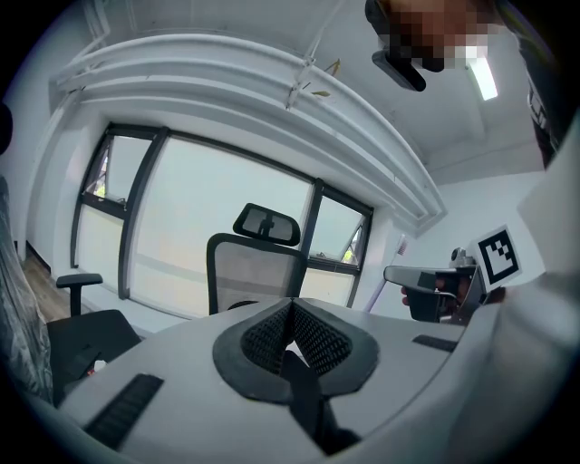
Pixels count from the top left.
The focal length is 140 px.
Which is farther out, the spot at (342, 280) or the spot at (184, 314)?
the spot at (342, 280)

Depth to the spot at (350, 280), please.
It's roughly 165.9 cm from the lens.

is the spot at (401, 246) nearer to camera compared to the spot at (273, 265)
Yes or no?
yes

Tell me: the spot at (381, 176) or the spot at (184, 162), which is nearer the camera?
It looks like the spot at (184, 162) is nearer.

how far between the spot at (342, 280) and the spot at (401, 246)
160.7 cm or so.

